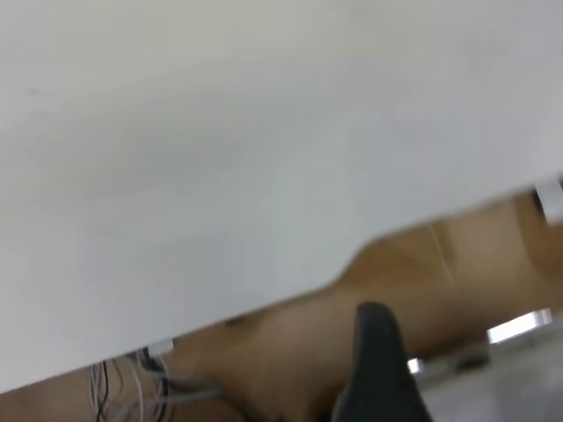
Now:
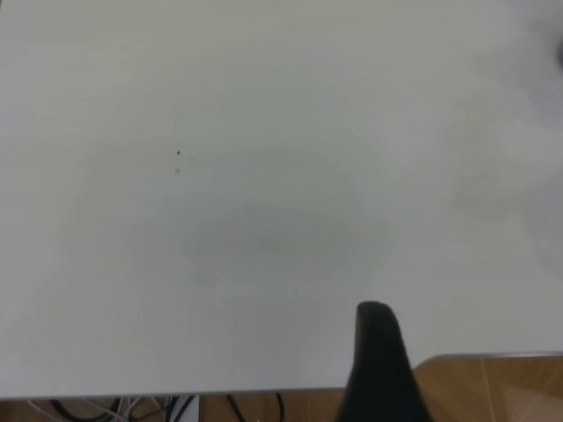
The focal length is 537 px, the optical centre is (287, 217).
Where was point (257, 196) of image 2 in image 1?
[139, 122]
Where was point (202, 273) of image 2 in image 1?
[105, 225]
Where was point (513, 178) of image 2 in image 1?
[409, 29]
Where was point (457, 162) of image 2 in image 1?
[348, 24]
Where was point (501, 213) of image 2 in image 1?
[404, 71]
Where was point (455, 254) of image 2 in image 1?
[366, 131]
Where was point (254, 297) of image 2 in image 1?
[170, 235]
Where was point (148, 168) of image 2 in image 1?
[2, 121]
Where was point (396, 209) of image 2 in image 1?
[295, 97]
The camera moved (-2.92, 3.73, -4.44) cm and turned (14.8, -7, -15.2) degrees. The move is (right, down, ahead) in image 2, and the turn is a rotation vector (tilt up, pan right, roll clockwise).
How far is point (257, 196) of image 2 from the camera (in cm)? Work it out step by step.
In image 1: (139, 122)
Lens distortion: small
Corrected for the turn = (139, 122) rotated by (-14.8, 7, 15.2) degrees = (220, 235)
Shift in y = 235 − 196 = 39 px
Pixels from centre = 235 − 217 = 18 px
Depth = (focal length × move down − pixels from centre × move ahead) / shift = (537 × 3.73 − 18 × (-4.44)) / 39 = (2003.01 − (-79.92)) / 39 = 2082.93 / 39 = 53.4 cm
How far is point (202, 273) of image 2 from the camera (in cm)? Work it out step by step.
In image 1: (105, 225)
Lens distortion: small
Corrected for the turn = (105, 225) rotated by (-14.8, 7, 15.2) degrees = (157, 323)
Shift in y = 323 − 273 = 50 px
Pixels from centre = 323 − 217 = 106 px
Depth = (focal length × move down − pixels from centre × move ahead) / shift = (537 × 3.73 − 106 × (-4.44)) / 50 = (2003.01 − (-470.64)) / 50 = 2473.65 / 50 = 49.5 cm
